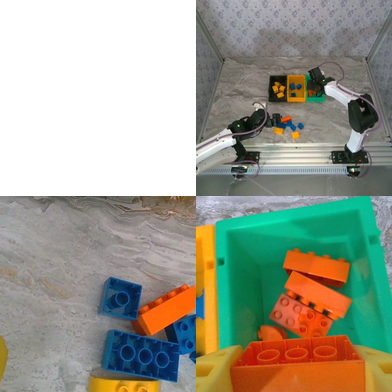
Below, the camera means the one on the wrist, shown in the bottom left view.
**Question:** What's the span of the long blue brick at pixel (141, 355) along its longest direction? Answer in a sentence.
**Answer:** The longest visible dimension of the long blue brick at pixel (141, 355) is 3 in.

